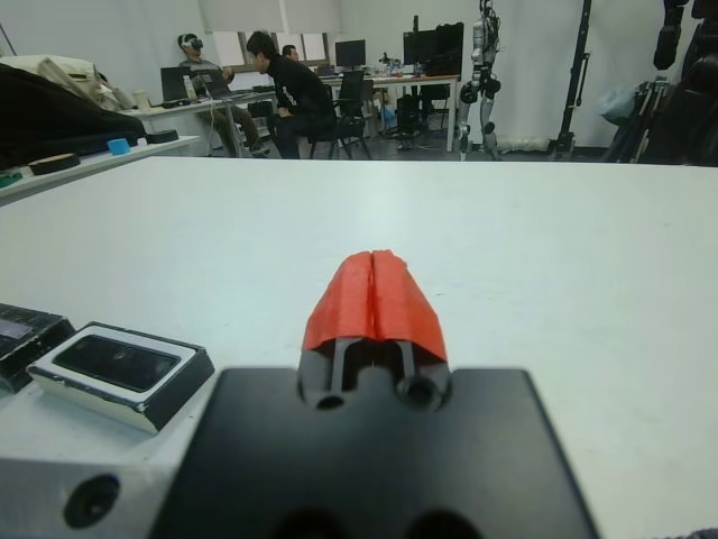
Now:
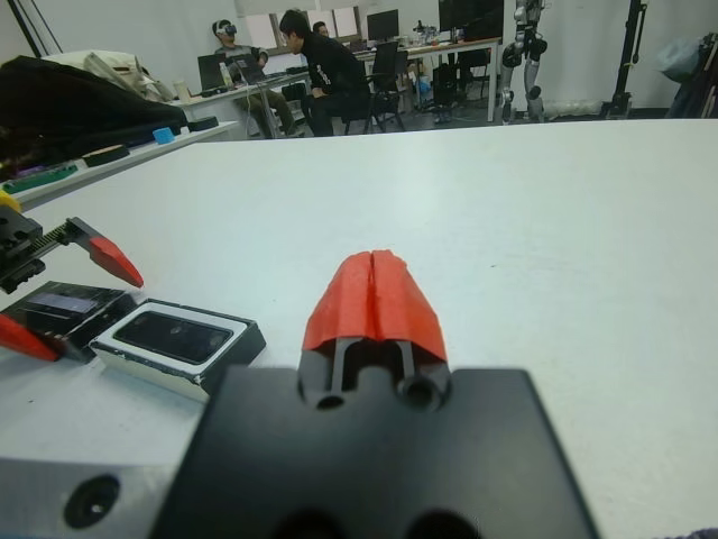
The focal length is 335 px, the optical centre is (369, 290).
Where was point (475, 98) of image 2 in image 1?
[435, 128]
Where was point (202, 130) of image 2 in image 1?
[161, 143]
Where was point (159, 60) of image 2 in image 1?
[120, 69]
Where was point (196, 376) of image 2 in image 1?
[140, 404]
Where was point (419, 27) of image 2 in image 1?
[384, 58]
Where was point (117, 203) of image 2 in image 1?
[63, 216]
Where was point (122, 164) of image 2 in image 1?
[72, 174]
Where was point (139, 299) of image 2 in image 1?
[79, 324]
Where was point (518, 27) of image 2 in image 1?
[475, 67]
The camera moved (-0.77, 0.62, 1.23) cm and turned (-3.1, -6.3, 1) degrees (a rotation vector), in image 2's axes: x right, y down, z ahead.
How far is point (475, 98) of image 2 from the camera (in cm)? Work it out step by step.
Same point in image 1: (435, 128)
Lens distortion: small
Without the rotation = (435, 128) rotated by (3.1, 6.3, -1) degrees = (474, 98)
Disparity in x = 474 - 475 = -1 px, too small to triangulate
Depth by eye: about 359.6 cm
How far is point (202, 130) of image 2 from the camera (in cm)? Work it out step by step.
Same point in image 1: (161, 143)
Lens distortion: small
Without the rotation = (161, 143) rotated by (3.1, 6.3, -1) degrees = (202, 134)
Disparity in y = 134 - 130 = 4 px, too small to triangulate
Depth by eye: about 116.0 cm
